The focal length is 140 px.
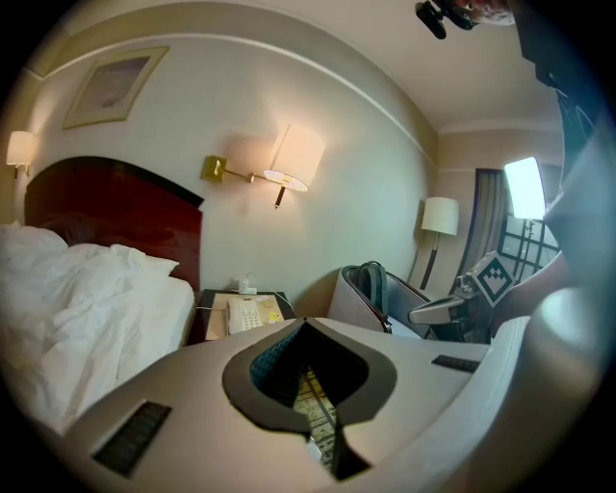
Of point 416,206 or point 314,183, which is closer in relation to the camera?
point 314,183

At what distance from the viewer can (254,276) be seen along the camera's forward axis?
0.891 meters

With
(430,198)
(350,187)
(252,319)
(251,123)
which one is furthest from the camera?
(430,198)

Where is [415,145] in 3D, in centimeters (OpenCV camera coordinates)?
(129.0, -114.2, 127.4)

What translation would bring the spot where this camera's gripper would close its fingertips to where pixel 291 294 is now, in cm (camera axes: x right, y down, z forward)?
(-10.9, 32.1, 92.7)

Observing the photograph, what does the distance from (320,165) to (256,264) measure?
762 millimetres

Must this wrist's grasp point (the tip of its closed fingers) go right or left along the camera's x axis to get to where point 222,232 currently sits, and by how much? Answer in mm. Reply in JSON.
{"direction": "left", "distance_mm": 468}

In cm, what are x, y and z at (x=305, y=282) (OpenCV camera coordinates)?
(0.5, 29.3, 106.4)

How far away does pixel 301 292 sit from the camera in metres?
1.071

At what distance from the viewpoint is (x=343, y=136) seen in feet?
2.972

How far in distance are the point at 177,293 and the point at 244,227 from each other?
19.37 inches

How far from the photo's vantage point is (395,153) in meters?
1.160

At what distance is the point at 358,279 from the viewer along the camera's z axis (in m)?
1.007

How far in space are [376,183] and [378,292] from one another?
896mm

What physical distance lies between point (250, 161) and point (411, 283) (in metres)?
2.387

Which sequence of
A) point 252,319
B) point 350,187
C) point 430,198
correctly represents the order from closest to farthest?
point 252,319 → point 350,187 → point 430,198

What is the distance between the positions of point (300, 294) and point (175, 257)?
860 millimetres

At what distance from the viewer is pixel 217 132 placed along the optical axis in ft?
1.979

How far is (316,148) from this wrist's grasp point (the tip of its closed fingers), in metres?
0.742

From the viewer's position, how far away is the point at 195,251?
0.700 m

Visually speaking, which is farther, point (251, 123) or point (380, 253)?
point (380, 253)

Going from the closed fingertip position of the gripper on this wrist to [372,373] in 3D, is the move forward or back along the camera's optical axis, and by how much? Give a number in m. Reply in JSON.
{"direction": "back", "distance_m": 0.066}

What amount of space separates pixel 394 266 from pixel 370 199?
0.888m

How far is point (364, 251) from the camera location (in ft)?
4.093

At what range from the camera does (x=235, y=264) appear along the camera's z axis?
32.49 inches

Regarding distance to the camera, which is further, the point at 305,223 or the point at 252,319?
the point at 305,223

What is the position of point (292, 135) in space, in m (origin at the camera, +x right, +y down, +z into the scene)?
(-0.058, -0.494, 0.577)
